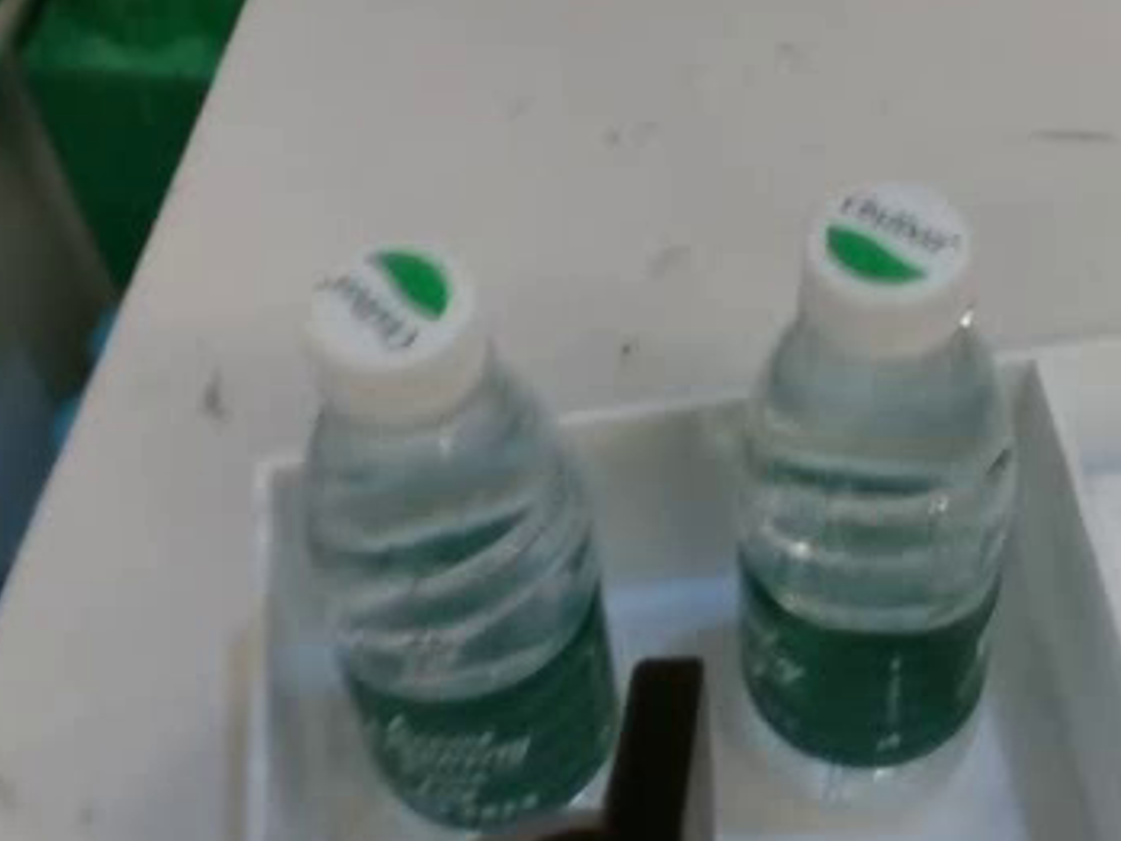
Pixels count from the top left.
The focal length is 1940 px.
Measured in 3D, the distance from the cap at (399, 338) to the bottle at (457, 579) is 6 centimeters.
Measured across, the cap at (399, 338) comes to 3 centimeters.
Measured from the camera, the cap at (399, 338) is 35 centimeters away.
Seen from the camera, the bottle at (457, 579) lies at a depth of 38 centimeters.
